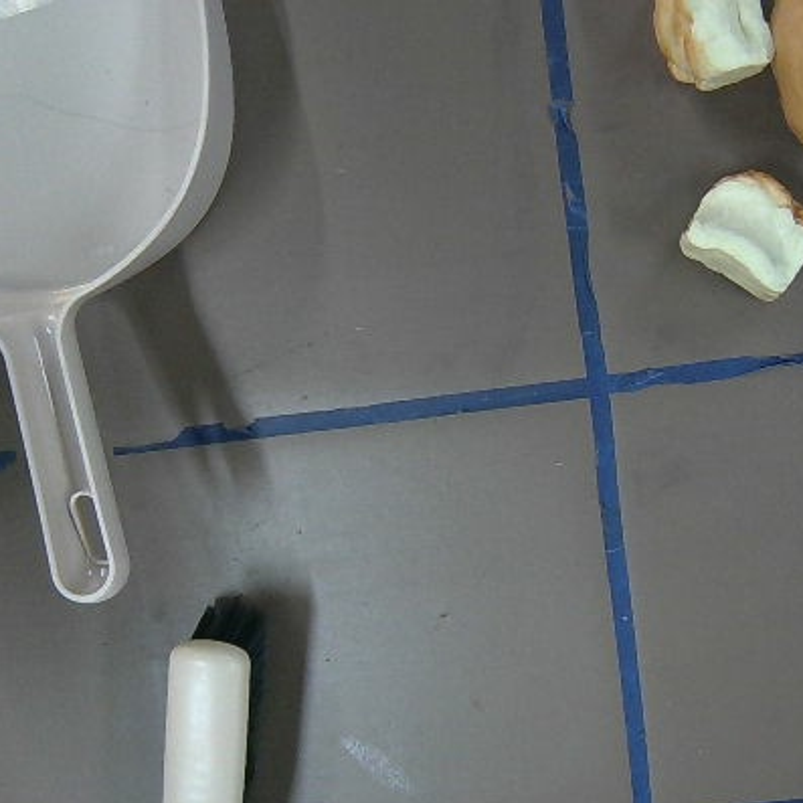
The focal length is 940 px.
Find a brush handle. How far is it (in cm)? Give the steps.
Pixel: (207, 702)
Opposite edges: (165, 784), (244, 787)
Apparent span = √((244 − 165)² + (787 − 784)²) = 79 px
Actual span ≈ 3.7 cm
Depth = focal length × actual span / apparent span = 940 × 3.7 / 79 = 44.0 cm
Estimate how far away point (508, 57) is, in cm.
43.6
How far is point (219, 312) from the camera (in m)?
0.465
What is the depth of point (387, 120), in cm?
44.4
